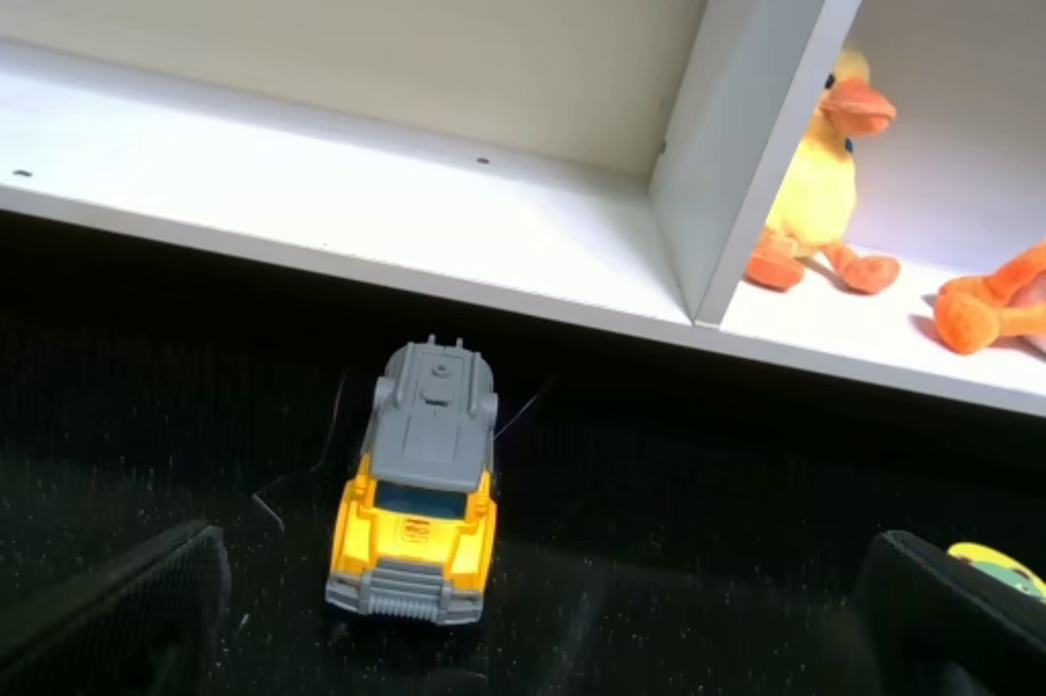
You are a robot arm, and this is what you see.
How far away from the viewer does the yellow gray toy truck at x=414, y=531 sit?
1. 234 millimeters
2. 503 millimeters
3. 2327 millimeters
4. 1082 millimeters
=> 1.
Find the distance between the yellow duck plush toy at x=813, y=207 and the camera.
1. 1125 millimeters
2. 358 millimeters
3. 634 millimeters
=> 2.
